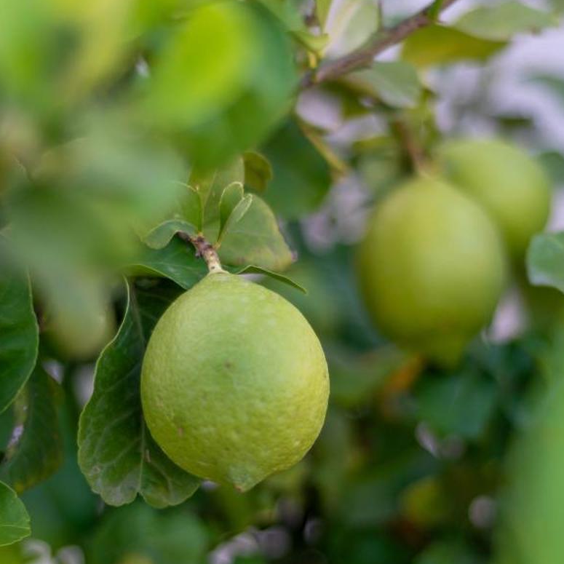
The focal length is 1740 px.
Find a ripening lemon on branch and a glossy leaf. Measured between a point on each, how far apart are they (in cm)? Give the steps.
Ripening lemon on branch: at (234, 383), depth ≈ 52.1 cm
Glossy leaf: at (122, 419), depth ≈ 55.5 cm
Gap across the image ≈ 3.7 cm
Depth gap = 55.5 − 52.1 = 3.4 cm
Total distance = √(gap across the image² + depth gap²) = √(3.7² + 3.4²) = 5.0 cm
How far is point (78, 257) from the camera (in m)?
0.399
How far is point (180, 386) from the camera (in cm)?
52.3
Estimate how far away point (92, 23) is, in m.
0.389
